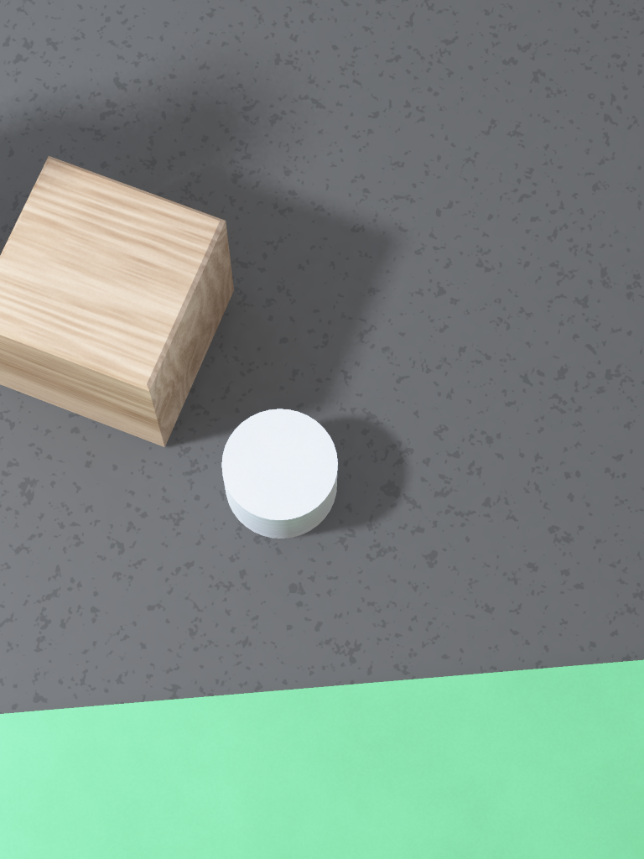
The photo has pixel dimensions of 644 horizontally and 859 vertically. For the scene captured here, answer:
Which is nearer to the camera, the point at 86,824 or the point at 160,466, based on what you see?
the point at 86,824

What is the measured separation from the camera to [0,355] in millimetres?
571

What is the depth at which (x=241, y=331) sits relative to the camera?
2.010ft

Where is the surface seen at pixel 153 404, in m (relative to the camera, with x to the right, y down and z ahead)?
(-0.052, -0.008, 0.556)

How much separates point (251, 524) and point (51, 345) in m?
0.089

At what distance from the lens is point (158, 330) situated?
1.799 ft

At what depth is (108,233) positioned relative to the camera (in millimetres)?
558

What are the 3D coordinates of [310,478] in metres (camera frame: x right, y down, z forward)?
(-0.004, 0.016, 0.572)

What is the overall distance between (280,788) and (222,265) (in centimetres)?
16.7

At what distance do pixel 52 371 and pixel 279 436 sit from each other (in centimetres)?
7.5

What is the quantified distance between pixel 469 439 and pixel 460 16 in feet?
0.523

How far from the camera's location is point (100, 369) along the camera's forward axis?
0.545m

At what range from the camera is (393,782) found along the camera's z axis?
22.25 inches

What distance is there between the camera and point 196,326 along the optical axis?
577 mm

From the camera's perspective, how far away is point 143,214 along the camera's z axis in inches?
22.05
